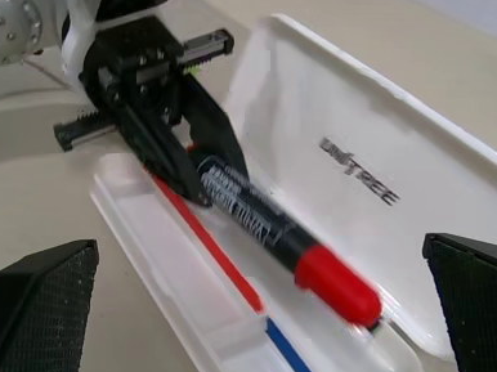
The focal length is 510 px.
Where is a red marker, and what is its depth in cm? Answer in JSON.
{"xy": [319, 269], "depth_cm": 24.9}
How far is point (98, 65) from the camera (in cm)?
26.2
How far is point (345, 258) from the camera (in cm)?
29.2
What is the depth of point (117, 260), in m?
0.30
